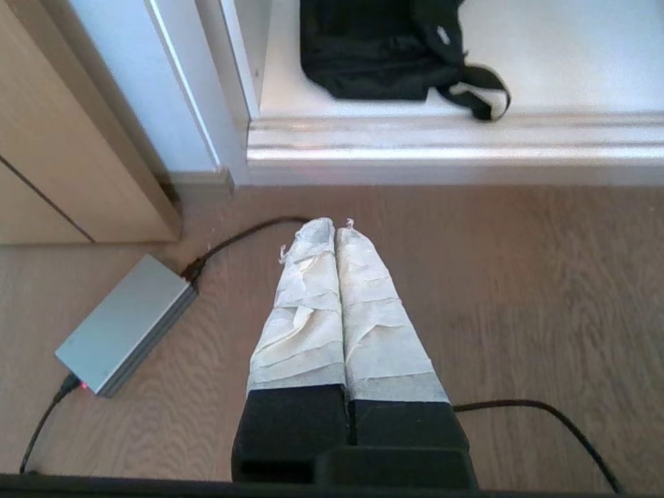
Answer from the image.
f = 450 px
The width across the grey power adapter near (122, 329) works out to four inches.
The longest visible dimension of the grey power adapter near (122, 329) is nine inches.
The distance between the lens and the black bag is thirty inches.
